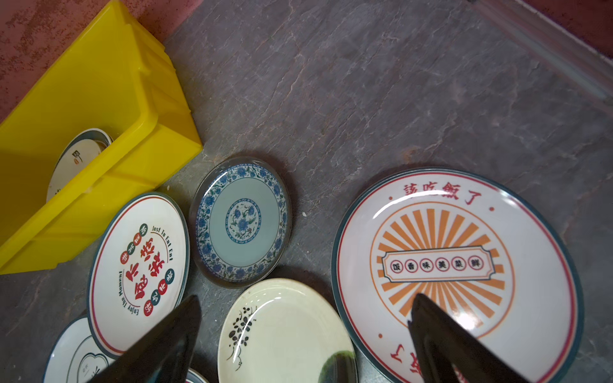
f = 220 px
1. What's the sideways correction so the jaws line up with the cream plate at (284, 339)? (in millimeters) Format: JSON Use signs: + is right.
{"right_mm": -18}
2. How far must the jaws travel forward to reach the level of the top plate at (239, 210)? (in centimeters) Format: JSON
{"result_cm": 17.6}
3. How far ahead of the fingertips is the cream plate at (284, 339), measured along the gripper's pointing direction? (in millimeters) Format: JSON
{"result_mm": 76}
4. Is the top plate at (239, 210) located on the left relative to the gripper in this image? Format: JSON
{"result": true}
